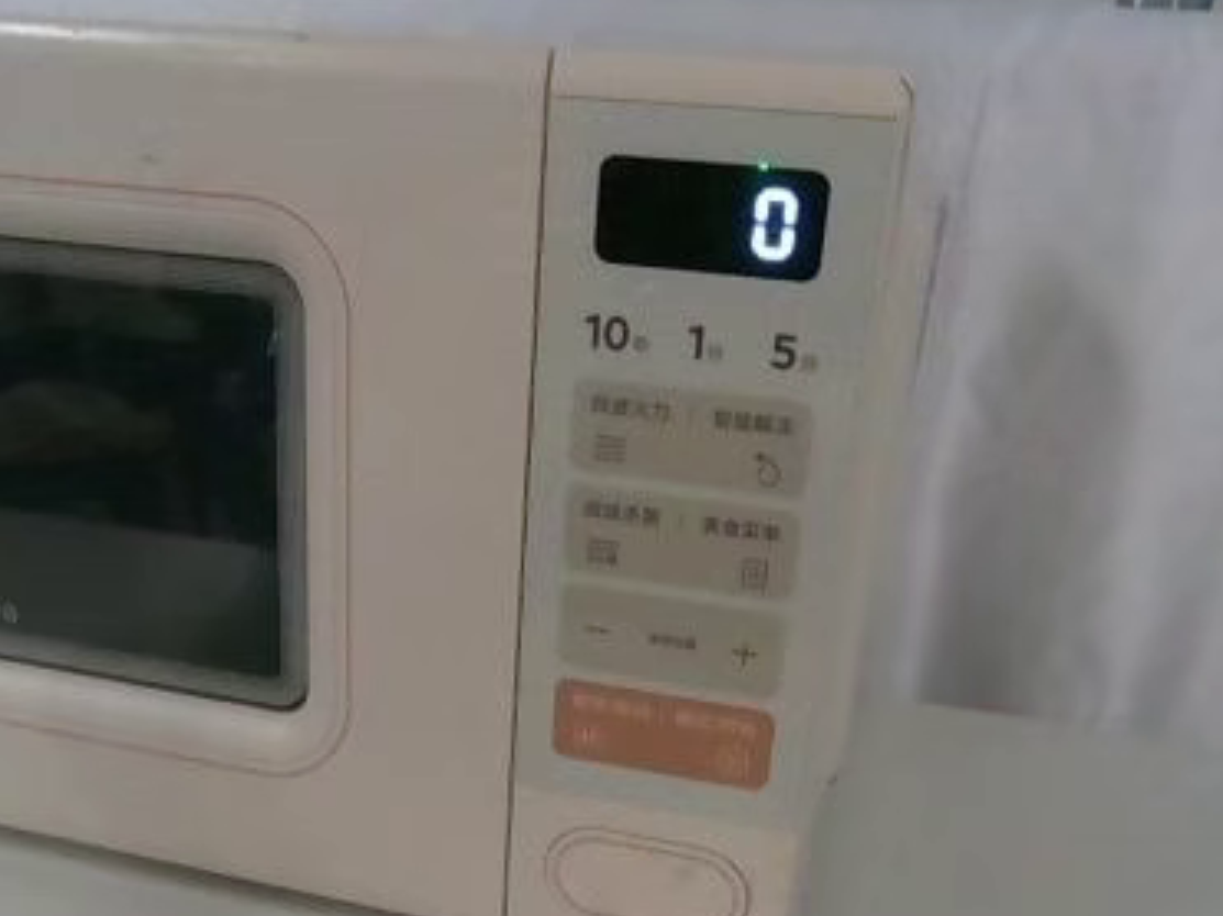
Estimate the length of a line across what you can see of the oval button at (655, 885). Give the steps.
Actual size ≈ 5.8 cm
Opposite edges: (545, 867), (750, 901)
Size in pixels = sqrt((750 - 545)^2 + (901 - 867)^2) = 208 px
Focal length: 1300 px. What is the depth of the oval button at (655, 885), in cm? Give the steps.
Distance from the camera = focal length * actual size / size in pixels = 1300 * 5.8 / 208 = 36.2 cm
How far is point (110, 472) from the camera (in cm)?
36.5
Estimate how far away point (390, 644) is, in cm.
35.4
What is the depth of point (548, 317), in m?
0.31
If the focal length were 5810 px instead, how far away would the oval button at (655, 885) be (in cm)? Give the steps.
Distance from the camera = focal length * actual size / size in pixels = 5810 * 5.8 / 208 = 162.0 cm
